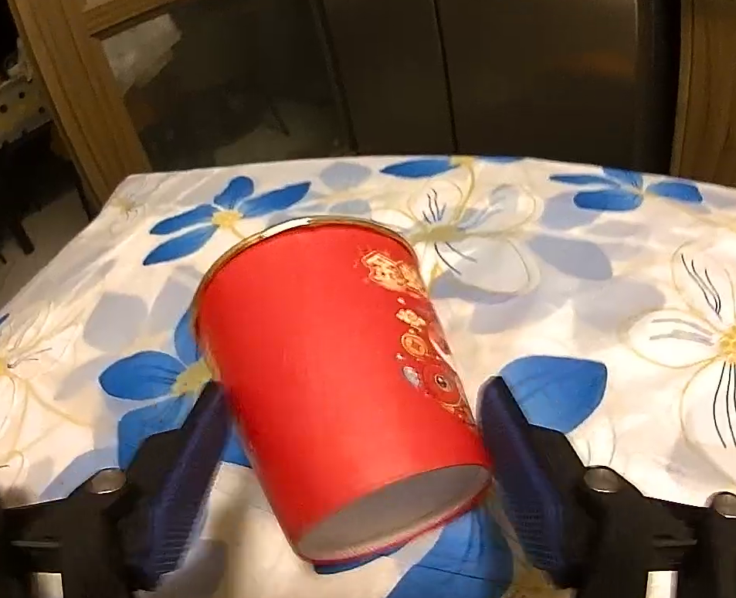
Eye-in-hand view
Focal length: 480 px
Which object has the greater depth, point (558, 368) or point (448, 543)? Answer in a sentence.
Of point (558, 368) and point (448, 543), the one sitting further away is point (558, 368).
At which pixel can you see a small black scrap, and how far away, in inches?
I'd need a view that shows the small black scrap, and this one doesn't.
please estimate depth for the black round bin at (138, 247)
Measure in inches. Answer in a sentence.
I don't see a black round bin.
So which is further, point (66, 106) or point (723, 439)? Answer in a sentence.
Seen from the camera, of point (66, 106) and point (723, 439) the further one is point (66, 106).
